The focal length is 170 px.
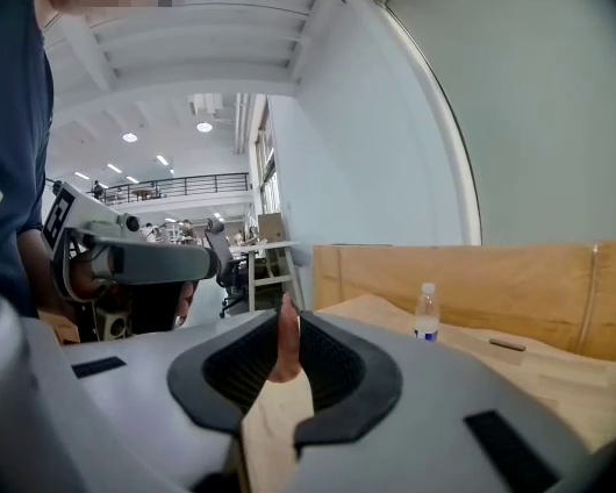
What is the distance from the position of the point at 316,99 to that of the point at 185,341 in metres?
1.81

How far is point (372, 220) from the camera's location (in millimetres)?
987

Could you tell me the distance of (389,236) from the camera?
34.84 inches

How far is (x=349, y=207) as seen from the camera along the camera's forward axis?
1176mm

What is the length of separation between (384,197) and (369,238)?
0.27 metres

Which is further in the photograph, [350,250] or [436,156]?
[350,250]

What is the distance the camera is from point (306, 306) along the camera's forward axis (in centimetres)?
185.3

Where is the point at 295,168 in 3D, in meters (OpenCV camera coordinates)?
(-0.140, -0.946, 1.987)

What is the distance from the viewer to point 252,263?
1596 millimetres

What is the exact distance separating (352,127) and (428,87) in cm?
51.6

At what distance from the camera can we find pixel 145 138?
164.92 inches

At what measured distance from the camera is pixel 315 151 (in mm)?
1469

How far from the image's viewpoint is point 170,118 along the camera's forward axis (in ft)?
13.12

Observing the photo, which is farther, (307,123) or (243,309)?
(243,309)

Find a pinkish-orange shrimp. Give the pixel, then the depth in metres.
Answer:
[287,350], 0.106 metres

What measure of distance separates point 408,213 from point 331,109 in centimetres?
99.1

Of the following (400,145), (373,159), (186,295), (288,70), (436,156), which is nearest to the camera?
(186,295)

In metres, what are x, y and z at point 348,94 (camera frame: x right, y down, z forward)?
(0.286, -0.988, 0.910)
